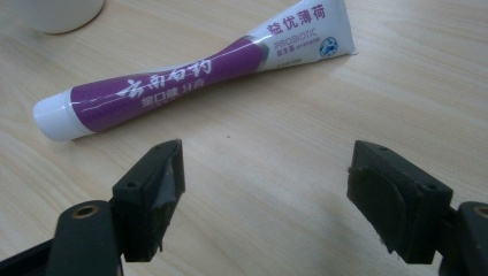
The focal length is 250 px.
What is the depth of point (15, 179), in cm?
15.5
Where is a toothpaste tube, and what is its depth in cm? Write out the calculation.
Position in the image: (304, 37)
Edge pixels: (35, 117), (347, 21)
Size in the image = √((347 - 35)² + (117 - 21)²) = 326 px
Real size ≈ 19.5 cm
Distance from the camera = focal length × real size / size in the image = 250 × 19.5 / 326 = 15.0 cm
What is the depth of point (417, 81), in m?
0.15
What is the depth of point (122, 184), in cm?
6.5
